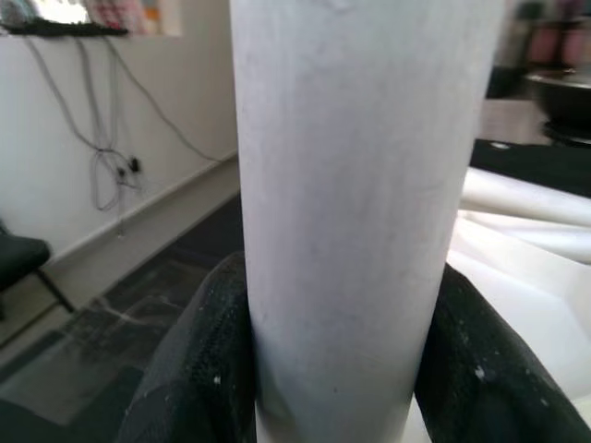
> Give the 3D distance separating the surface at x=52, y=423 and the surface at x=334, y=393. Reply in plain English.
That's roughly 236 millimetres.
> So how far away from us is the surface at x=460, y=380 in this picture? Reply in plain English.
I'd estimate 61 millimetres.
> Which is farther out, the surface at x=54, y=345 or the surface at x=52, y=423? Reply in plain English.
The more distant is the surface at x=54, y=345.
